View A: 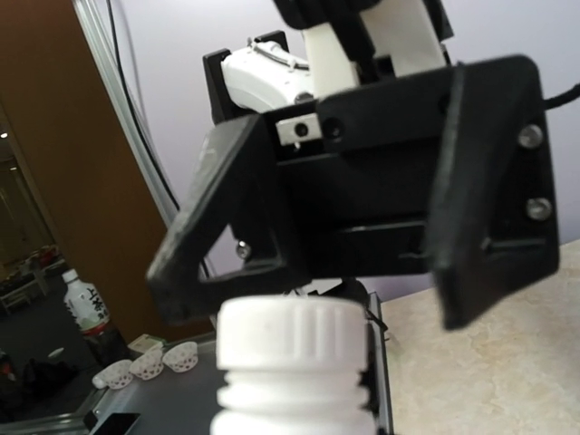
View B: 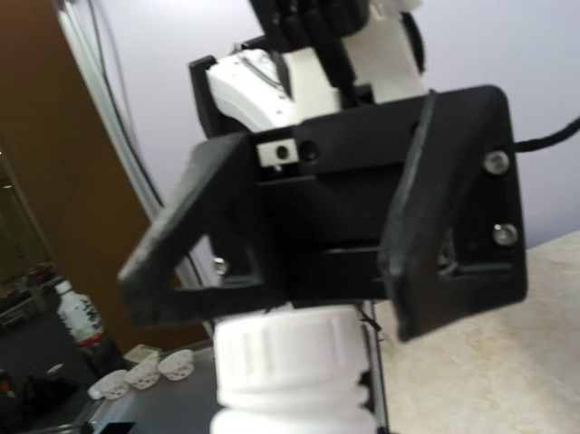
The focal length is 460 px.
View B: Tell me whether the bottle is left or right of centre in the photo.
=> left
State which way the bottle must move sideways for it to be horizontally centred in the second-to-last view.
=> right
